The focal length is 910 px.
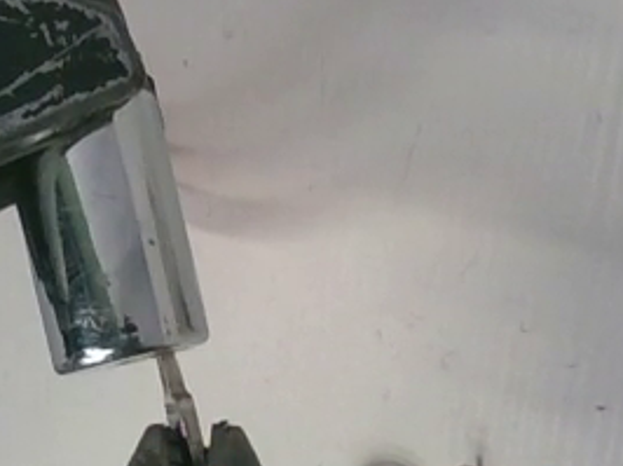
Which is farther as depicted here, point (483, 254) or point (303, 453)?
point (303, 453)

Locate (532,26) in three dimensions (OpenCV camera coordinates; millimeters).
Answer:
(50, -47, 224)

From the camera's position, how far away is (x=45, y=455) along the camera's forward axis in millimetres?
394

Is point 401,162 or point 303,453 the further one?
point 303,453

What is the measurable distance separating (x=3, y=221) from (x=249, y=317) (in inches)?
6.09

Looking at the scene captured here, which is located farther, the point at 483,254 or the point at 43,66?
the point at 483,254

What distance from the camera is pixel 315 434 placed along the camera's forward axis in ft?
0.93

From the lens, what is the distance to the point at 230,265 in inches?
11.83

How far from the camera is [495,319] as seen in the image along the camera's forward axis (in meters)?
0.24

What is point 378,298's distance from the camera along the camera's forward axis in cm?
26.1

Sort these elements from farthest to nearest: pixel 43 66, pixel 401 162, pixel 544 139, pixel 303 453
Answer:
pixel 303 453, pixel 401 162, pixel 544 139, pixel 43 66

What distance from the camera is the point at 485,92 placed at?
234 mm

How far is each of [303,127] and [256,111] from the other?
0.02 metres

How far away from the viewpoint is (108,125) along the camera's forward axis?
0.434 ft

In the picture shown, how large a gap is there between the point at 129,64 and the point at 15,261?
0.28 metres

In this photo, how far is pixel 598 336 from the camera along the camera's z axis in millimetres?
219

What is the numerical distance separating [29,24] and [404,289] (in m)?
0.15

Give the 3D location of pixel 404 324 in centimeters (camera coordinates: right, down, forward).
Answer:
(2.5, 2.6, 25.6)

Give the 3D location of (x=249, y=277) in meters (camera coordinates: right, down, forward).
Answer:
(-0.020, 0.015, 0.295)

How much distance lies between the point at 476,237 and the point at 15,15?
0.467ft

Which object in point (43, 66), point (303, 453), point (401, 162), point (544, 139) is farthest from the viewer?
point (303, 453)

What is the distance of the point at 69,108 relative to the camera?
12.6 centimetres

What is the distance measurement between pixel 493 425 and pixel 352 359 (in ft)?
0.16
